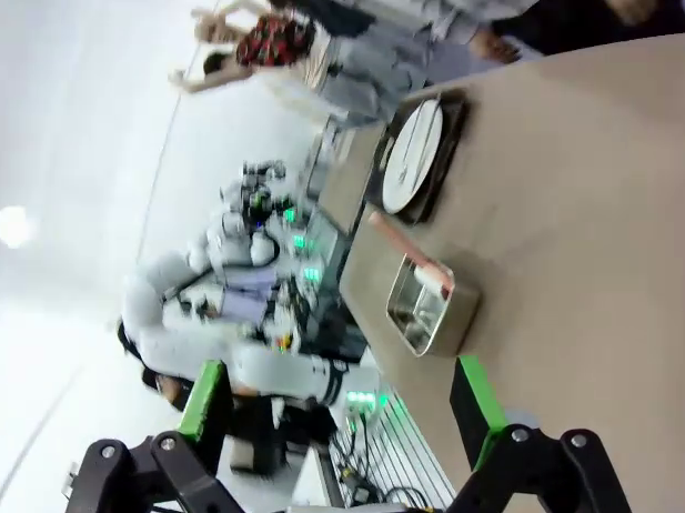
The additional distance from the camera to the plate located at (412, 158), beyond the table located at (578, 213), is 1.5 ft.
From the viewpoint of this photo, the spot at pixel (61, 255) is 12.2 ft away.
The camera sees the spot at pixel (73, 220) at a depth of 12.0 ft.
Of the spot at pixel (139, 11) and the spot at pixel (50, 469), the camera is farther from the spot at pixel (139, 11).
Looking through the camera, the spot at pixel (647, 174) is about 1.0 ft away.
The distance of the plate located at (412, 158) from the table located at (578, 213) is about 1.7 ft.
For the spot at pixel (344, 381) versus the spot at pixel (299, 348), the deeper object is the spot at pixel (299, 348).
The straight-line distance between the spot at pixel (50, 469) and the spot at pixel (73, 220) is 8.4 ft.
